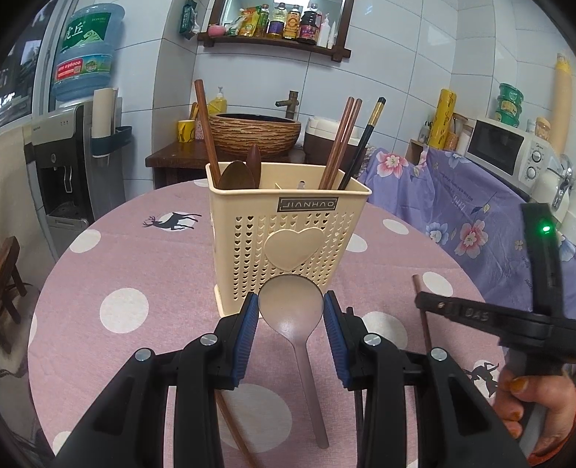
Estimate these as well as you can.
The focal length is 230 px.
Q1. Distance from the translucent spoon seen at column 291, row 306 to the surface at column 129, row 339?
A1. 19.6 cm

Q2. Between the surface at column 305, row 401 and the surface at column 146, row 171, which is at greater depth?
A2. The surface at column 146, row 171

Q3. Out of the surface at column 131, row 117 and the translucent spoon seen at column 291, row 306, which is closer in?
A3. The translucent spoon seen at column 291, row 306

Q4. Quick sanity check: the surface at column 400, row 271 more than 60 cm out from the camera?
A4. Nope

